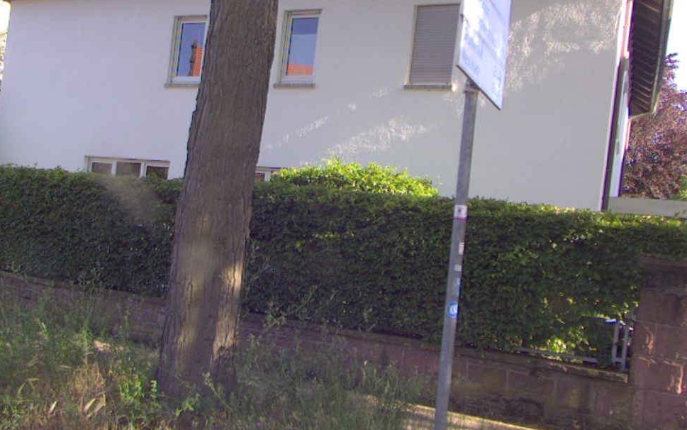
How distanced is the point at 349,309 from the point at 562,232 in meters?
2.37

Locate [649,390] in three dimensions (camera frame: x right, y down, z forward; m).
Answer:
(2.83, 1.58, 6.70)

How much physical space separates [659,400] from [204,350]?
14.5 feet

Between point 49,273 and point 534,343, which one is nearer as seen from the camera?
point 534,343

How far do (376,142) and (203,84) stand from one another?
859 centimetres

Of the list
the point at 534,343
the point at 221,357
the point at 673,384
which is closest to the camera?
the point at 221,357

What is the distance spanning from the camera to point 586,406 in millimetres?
6856

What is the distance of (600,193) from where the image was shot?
11.8 m

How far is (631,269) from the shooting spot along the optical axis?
6.88 meters

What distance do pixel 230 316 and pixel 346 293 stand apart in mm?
3248

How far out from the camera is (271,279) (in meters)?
8.21

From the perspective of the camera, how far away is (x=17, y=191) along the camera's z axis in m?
9.84

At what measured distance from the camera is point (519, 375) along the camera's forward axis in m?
7.14

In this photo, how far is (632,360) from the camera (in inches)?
273

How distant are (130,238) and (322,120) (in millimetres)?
5749

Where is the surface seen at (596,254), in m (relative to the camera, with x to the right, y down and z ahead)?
(2.54, 0.39, 7.32)

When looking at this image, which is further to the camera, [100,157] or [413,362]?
[100,157]

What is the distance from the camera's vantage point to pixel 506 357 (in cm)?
717

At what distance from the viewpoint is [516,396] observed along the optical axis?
7118mm

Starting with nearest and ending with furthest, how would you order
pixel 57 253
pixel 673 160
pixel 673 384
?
pixel 673 384, pixel 57 253, pixel 673 160

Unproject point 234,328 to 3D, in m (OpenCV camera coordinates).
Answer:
(-0.76, 0.75, 4.76)

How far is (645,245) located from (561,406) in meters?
1.68

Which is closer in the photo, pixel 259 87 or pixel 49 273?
pixel 259 87
